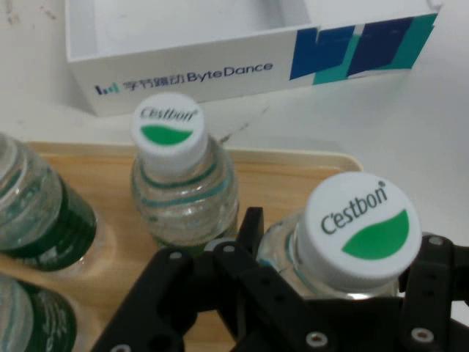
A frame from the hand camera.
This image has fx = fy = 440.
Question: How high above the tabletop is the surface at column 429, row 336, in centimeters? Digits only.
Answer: 25.3

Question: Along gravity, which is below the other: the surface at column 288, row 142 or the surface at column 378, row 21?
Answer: surface at column 288, row 142

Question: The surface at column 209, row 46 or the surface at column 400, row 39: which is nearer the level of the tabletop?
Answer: surface at column 400, row 39

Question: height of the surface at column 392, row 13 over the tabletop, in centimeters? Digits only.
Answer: 7.6

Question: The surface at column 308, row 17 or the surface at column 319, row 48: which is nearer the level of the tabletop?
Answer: surface at column 319, row 48

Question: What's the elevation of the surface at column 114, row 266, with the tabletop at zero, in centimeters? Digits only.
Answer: 0.0

